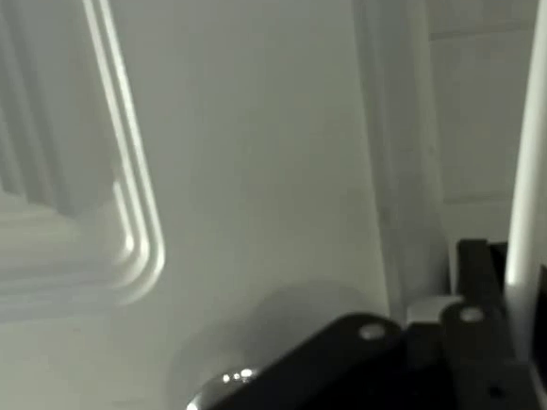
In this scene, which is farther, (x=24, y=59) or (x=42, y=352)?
(x=42, y=352)

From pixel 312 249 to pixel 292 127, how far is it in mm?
27

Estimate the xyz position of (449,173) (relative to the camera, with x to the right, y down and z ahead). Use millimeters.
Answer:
(116, -21, 447)

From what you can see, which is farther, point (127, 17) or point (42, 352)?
point (42, 352)

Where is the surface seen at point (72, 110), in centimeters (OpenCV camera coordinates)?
(-4.0, -1.9, 14.8)

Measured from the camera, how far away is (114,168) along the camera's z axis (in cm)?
15.2

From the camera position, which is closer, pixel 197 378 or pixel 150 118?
pixel 150 118

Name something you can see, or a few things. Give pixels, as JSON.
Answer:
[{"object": "knob", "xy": [217, 390]}]

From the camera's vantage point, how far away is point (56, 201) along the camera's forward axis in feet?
0.513

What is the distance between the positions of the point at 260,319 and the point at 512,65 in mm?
320

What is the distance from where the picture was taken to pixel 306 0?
131 millimetres

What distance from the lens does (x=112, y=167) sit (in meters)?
0.151

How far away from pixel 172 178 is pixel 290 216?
25 millimetres

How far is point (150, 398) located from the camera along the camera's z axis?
16.8cm

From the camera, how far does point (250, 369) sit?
6.34 inches

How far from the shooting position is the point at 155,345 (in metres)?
0.162

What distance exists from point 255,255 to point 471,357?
0.191ft

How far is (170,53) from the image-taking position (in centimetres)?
13.8
